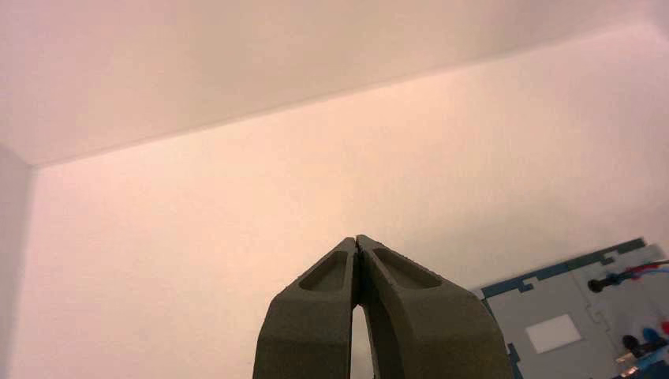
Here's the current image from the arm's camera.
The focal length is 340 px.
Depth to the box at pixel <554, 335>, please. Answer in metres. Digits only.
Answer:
0.342
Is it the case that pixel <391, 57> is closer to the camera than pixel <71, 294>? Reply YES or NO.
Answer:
NO
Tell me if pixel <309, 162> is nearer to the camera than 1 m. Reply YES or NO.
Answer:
YES
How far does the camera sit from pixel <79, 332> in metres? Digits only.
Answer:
0.441
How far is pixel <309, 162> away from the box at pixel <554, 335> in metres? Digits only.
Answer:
0.388
